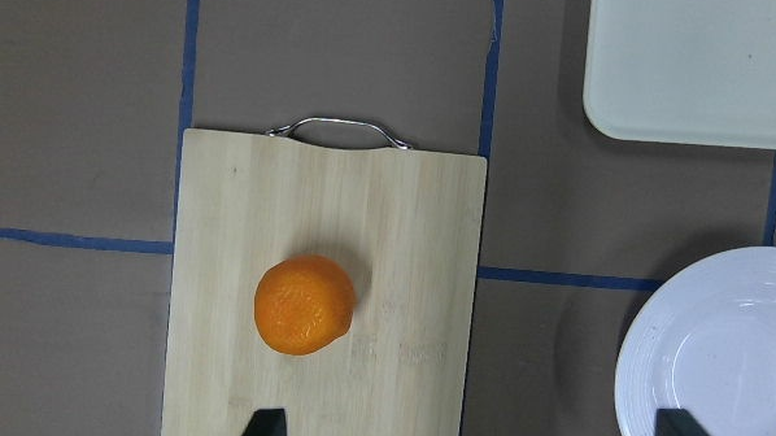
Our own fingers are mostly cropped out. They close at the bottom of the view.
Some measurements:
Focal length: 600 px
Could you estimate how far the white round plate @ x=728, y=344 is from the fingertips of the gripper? approximately 0.413 meters
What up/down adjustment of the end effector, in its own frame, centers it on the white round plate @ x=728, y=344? down by 0.089 meters
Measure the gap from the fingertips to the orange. approximately 0.273 meters
